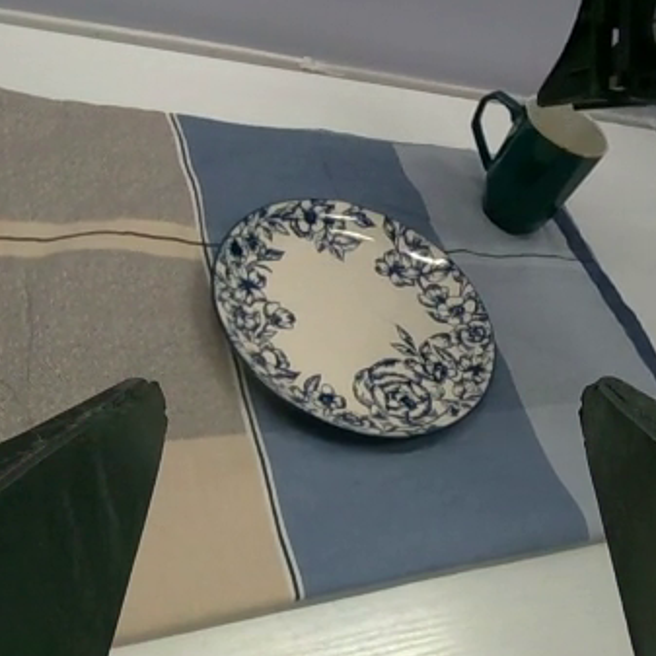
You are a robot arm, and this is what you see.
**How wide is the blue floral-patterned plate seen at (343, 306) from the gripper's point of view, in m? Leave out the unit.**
0.214

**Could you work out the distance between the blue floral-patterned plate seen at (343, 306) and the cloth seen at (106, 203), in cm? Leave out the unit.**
18.2

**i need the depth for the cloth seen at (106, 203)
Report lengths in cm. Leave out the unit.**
53.1

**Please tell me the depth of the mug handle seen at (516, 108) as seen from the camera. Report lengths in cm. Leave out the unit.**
68.2

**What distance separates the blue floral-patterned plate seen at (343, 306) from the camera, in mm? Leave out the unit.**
562

